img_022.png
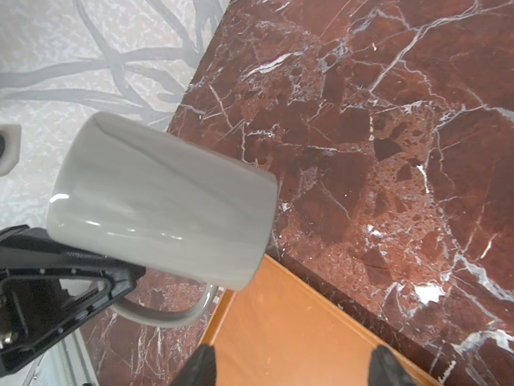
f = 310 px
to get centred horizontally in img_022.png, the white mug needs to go right.
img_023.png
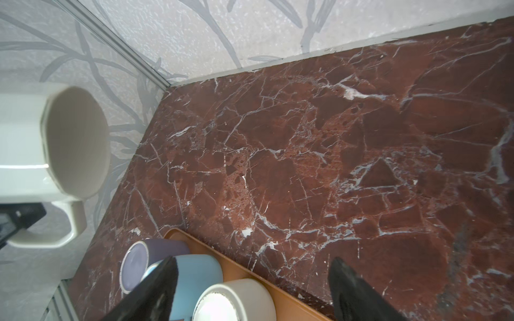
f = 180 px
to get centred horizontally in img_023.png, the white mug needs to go right.
